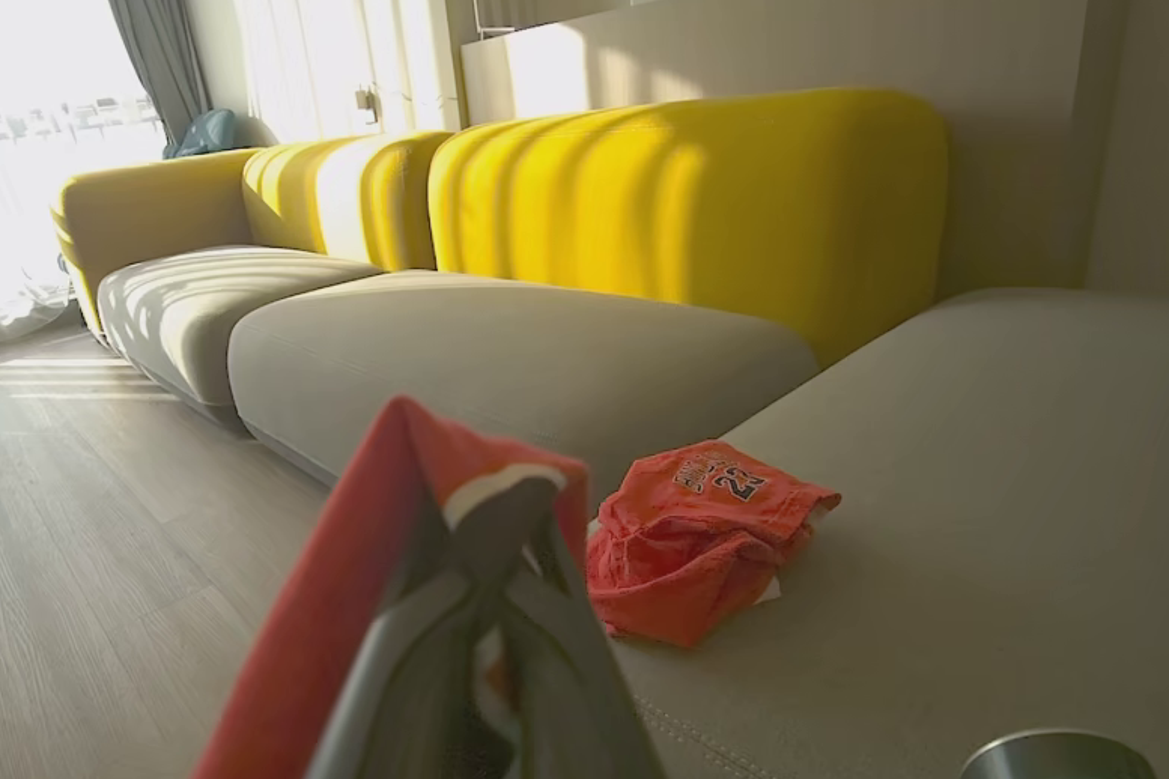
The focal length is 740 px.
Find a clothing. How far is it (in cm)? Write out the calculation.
Position in the image: (707, 513)
Endpoints: (618, 489), (766, 592)
Apparent size = sqrt((766 - 618)^2 + (592 - 489)^2) = 180 px
Actual size ≈ 12.5 cm
Distance = focal length * actual size / apparent size = 740 * 12.5 / 180 = 51.4 cm
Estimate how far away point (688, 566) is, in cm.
48.9
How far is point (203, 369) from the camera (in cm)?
181.1
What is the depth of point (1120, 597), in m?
0.483
